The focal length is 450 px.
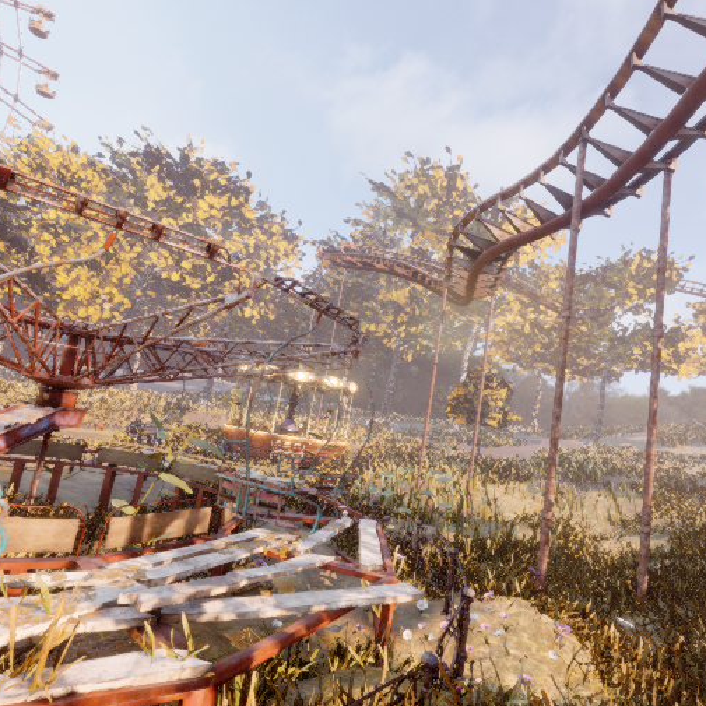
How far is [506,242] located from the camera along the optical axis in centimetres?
1300

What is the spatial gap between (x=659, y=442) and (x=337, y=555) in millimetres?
44773

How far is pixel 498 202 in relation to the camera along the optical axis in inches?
485

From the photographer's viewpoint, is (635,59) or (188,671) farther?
(635,59)

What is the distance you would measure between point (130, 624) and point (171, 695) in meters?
0.91

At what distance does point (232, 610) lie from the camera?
163 inches

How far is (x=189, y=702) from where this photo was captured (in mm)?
3061

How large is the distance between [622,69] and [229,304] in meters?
8.73

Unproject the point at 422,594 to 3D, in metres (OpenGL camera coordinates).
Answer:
(0.83, -2.80, -5.12)

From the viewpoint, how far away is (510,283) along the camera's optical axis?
5013cm

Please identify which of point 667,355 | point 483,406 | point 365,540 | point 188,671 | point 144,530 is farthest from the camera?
point 667,355

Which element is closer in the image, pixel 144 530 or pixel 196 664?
pixel 196 664

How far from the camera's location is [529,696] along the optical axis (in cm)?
342

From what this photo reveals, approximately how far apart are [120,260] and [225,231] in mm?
40020

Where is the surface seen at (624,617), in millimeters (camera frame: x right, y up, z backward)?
(5206, -5029, -8138)

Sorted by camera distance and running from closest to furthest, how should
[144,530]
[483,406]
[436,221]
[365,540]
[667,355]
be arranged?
[144,530]
[365,540]
[483,406]
[667,355]
[436,221]

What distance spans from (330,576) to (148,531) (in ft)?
14.1

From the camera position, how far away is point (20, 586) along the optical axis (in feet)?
13.6

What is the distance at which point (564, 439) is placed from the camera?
5182 cm

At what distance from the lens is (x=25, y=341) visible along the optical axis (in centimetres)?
605

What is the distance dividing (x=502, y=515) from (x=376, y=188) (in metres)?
57.5

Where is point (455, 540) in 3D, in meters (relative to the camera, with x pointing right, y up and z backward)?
(2.77, -4.97, -11.70)

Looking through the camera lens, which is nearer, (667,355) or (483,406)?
(483,406)
